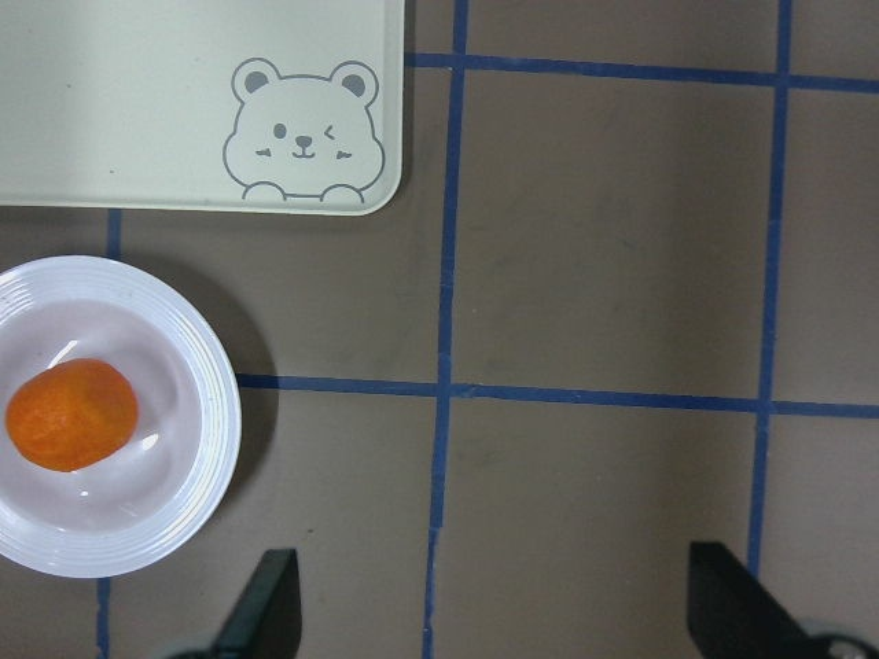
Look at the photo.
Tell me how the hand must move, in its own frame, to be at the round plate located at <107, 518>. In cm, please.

Go 25.6 centimetres left, 10.6 centimetres down and 29.2 centimetres forward.

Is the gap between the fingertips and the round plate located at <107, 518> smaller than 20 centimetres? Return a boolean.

False

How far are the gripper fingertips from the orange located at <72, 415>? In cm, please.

35.1 centimetres from the fingertips.

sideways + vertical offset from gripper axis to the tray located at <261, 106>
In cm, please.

To center the tray located at <261, 106> on the tool axis, the gripper moves 14.5 centimetres left and 19.2 centimetres up.

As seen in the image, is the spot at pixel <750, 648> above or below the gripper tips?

The spot at pixel <750, 648> appears below the gripper tips in the image.

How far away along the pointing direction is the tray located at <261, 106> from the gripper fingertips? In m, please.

Approximately 0.321 metres.

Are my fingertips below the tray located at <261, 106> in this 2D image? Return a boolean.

True.

